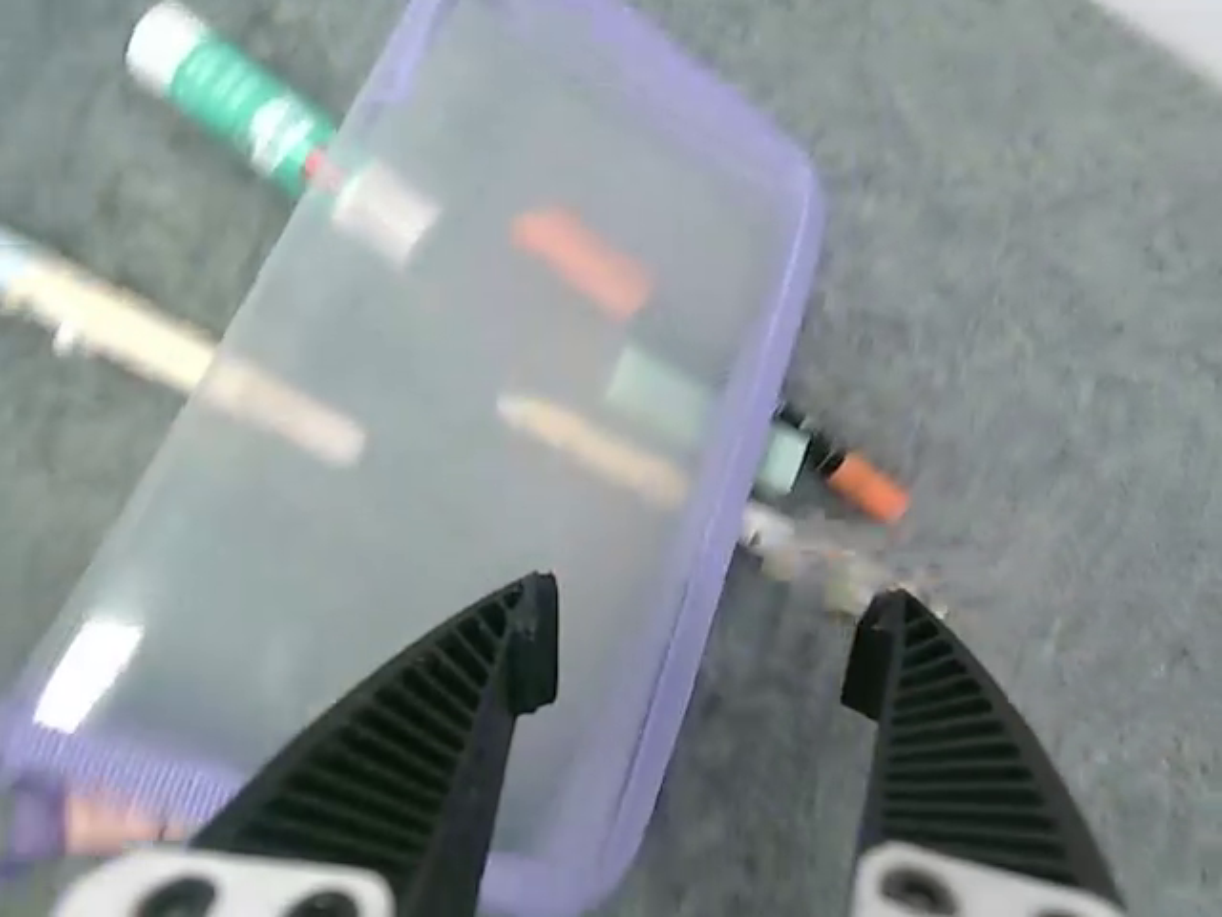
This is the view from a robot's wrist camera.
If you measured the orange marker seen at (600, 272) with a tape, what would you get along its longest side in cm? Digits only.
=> 4.3
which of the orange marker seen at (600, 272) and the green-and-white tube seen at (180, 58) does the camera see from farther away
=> orange marker
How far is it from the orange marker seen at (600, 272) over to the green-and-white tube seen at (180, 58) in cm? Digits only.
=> 11.8
